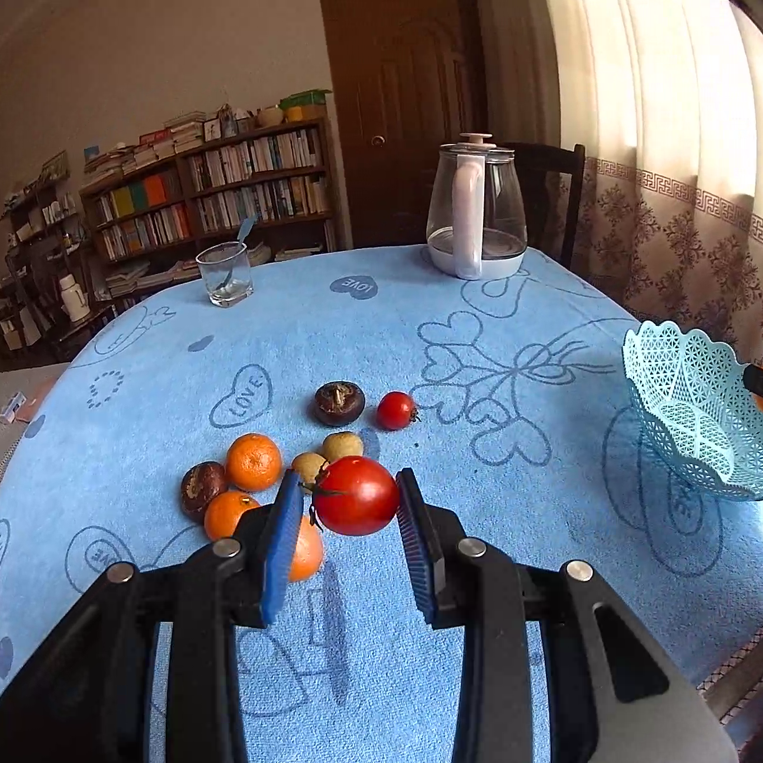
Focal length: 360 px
**Question:** Claim one: the white handle sits left of the large red tomato at (x=355, y=496). Claim two: the white handle sits right of the large red tomato at (x=355, y=496). Which claim is true, the second claim or the first claim?
**Answer:** The second claim

**Question:** In 'the large red tomato at (x=355, y=496) is ___ the camera than the small tomato at (x=395, y=411)', which phrase, farther from or closer to, would make the sentence right?
**Answer:** Closer to

**Question:** Suppose the white handle was accidentally set down in the large red tomato at (x=355, y=496)'s spot. To return it, should it go left or right in this view?
**Answer:** Right

**Question:** A scanner reads this picture one horizontal line at a time, beginning with the bottom line. Which of the large red tomato at (x=355, y=496) or the white handle does it reach first?
**Answer:** The large red tomato

**Question:** If you convert top-origin pixel y to y-up coordinates using y' = height - y, which has the larger y', the small tomato at (x=395, y=411) or the white handle?
**Answer:** The white handle

**Question:** A robot ignoring depth compares the image sizes of the small tomato at (x=395, y=411) and the white handle. Would it overestimate or underestimate the true size of the small tomato at (x=395, y=411) relative to the white handle?
**Answer:** Overestimate

